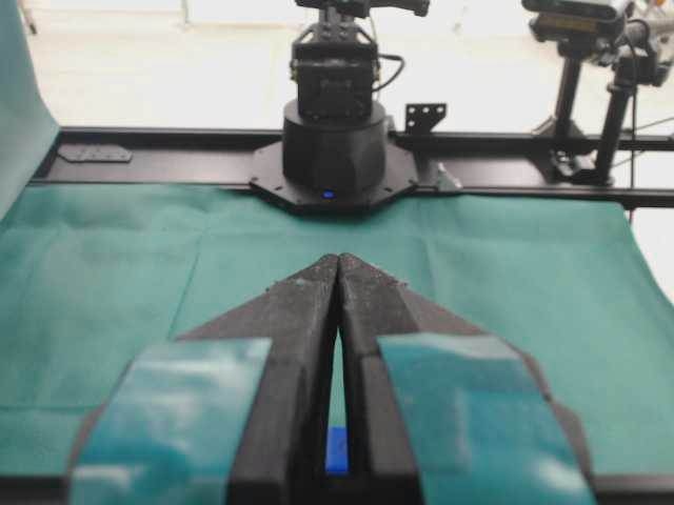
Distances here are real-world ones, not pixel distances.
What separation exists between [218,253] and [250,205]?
0.324ft

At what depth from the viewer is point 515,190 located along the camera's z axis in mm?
792

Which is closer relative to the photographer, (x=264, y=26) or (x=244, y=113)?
(x=244, y=113)

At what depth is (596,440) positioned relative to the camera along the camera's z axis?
1.457 feet

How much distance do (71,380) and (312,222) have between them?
0.644 metres

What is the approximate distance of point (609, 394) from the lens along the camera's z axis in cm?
9.8

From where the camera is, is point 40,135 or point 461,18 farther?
point 461,18

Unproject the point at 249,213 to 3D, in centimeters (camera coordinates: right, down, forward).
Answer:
(-8.6, -4.1, 75.2)

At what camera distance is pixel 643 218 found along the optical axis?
0.758 meters

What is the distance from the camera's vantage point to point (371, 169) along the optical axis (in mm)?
767

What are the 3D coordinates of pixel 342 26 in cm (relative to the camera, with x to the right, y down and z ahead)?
(2.0, -25.6, 76.9)

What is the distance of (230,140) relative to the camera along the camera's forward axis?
3.031ft

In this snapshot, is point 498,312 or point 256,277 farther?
point 256,277

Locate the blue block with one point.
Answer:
(337, 449)

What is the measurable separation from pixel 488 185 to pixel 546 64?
2.783m

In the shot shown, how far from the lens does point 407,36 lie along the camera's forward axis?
3678 millimetres

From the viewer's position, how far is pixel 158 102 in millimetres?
2896

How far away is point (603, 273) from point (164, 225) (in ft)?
1.508
